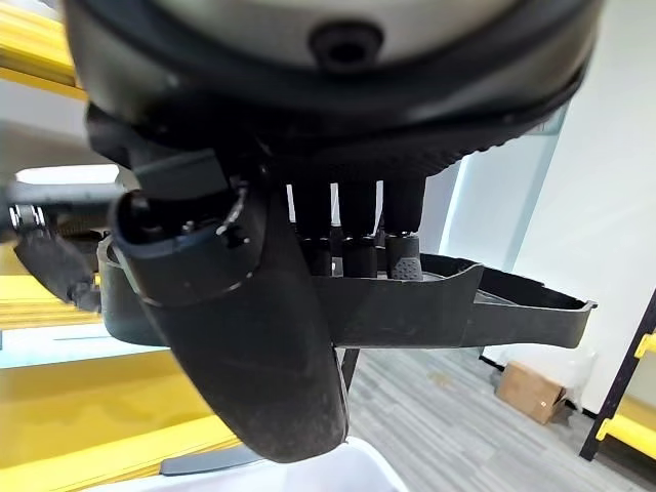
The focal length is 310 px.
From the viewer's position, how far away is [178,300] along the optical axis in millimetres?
68

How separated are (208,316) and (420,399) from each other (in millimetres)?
1463

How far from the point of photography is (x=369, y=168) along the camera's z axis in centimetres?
8.2

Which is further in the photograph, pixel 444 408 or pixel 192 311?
pixel 444 408

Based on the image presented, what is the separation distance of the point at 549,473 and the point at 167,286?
57.62 inches

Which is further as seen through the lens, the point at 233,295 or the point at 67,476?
the point at 67,476

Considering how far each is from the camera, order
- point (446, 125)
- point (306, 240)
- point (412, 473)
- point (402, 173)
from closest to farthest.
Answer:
point (446, 125) → point (402, 173) → point (306, 240) → point (412, 473)

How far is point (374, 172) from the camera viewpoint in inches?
3.36

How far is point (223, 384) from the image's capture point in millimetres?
84

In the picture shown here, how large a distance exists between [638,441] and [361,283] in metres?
1.584

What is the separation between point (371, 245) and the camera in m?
0.136

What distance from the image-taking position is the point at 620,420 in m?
1.153

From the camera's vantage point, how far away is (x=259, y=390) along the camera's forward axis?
3.33 inches

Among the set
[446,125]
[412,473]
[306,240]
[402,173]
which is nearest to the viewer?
[446,125]

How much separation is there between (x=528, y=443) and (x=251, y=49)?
156.6 centimetres

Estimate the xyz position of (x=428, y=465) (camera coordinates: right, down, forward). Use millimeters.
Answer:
(320, 669, 985)

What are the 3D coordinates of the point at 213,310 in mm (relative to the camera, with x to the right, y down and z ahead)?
(-27, 12, 71)

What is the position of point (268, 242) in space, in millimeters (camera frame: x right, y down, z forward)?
(-14, -3, 70)

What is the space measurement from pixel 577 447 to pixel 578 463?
0.119 metres

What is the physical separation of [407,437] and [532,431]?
589mm

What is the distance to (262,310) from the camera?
74mm

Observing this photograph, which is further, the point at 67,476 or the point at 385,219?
the point at 67,476

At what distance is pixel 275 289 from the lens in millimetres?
74
